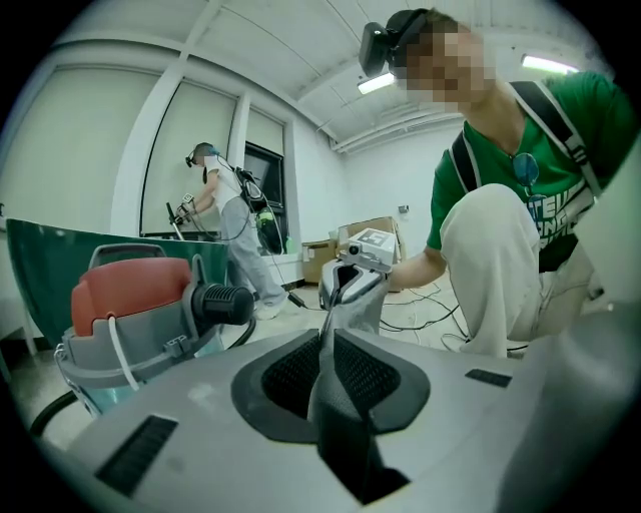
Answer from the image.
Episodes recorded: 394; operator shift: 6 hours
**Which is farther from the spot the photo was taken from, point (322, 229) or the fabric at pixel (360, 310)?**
Point (322, 229)

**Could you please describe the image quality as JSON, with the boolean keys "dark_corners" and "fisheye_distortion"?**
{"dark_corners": true, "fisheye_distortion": true}

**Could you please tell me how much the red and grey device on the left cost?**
I'm sorry, but the price of that device can't be determined from the photo.

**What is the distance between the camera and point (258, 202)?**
3.7 feet

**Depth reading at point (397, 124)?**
6.7 feet

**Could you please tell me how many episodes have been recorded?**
394 episodes have been recorded.

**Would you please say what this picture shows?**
It shows a wide-angle view of a white room where a person in a green shirt crouches by a grey gripper-like device, with a red and grey device on the left and another person standing near the windows.

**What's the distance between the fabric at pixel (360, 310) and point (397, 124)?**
10.8 feet

